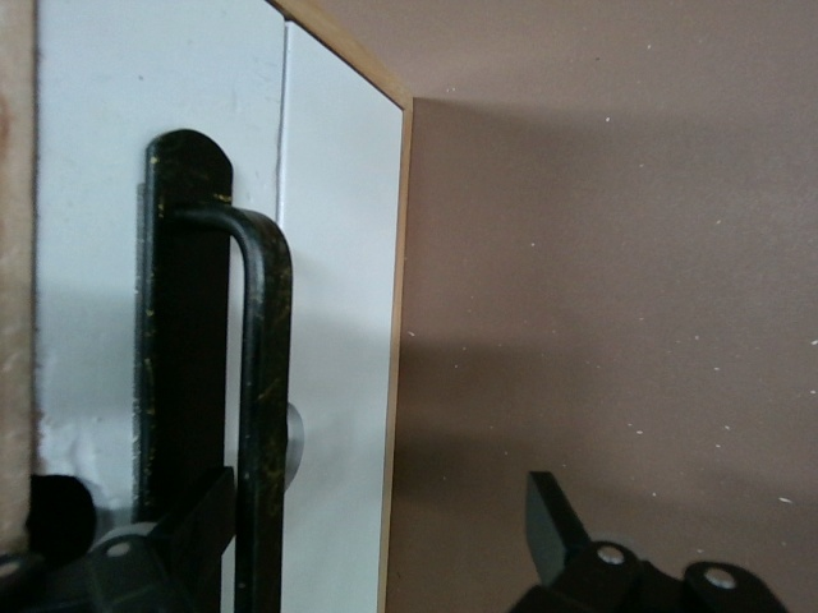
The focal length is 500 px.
> Estimate the sideways and vertical offset of the handle at [262, 383] from the gripper's line of sight. [cm]
Roughly 2.8cm to the left and 4.7cm up.
